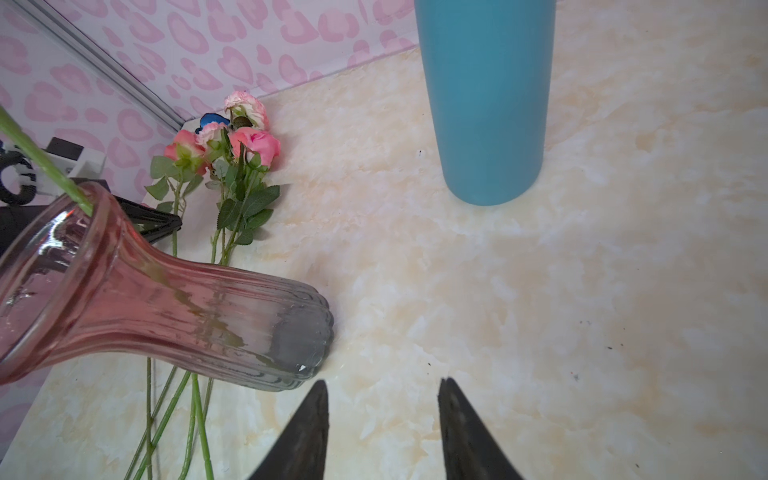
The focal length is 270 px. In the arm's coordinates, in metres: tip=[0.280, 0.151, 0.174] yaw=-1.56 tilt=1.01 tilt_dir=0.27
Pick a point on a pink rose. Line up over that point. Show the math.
Pink rose: pixel (257, 141)
Spot straight below the gripper: (454, 394)
Gap right in the image ≈ -0.244 m
Gap up in the image ≈ 0.323 m
Image right, in the arm's axes = (cos(yaw), sin(yaw)) = (cos(-1.56), sin(-1.56)) = (0.011, -1.000)
Image up, in the arm's axes = (-sin(yaw), cos(yaw)) = (1.000, 0.011)
Move = gap right × image right + gap up × image up = -0.244 × (0.011, -1.000) + 0.323 × (1.000, 0.011) = (0.320, 0.248) m
Goal = tip + move = (0.280, 0.151) + (0.320, 0.248) = (0.600, 0.399) m
Distance to move = √(0.320² + 0.248²) = 0.405 m
Lined up before the move (within 0.02 m)? 0.405 ≥ 0.02, so no
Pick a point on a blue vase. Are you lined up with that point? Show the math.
Blue vase: pixel (486, 41)
Spot straight below the gripper: (454, 394)
Gap right in the image ≈ 0.066 m
Gap up in the image ≈ 0.163 m
Image right, in the arm's axes = (cos(yaw), sin(yaw)) = (cos(-1.56), sin(-1.56)) = (0.011, -1.000)
Image up, in the arm's axes = (-sin(yaw), cos(yaw)) = (1.000, 0.011)
Move = gap right × image right + gap up × image up = 0.066 × (0.011, -1.000) + 0.163 × (1.000, 0.011) = (0.164, -0.064) m
Goal = tip + move = (0.280, 0.151) + (0.164, -0.064) = (0.444, 0.087) m
Distance to move = √(0.164² + (-0.064)²) = 0.176 m
Lined up (within 0.02 m)? 0.176 ≥ 0.02, so no
